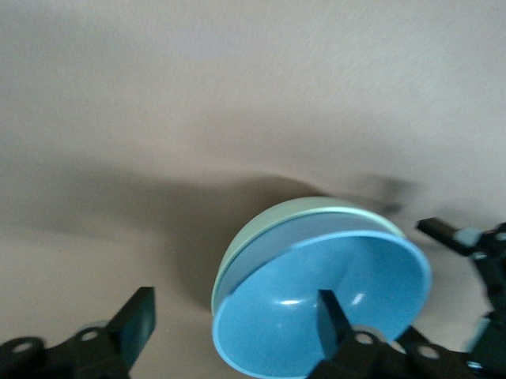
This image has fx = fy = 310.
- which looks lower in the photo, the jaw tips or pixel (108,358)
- pixel (108,358)
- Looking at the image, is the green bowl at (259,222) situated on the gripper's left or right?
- right
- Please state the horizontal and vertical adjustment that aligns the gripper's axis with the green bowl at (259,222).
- 13 mm to the right; 43 mm up
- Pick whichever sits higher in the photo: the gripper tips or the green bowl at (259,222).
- the green bowl at (259,222)
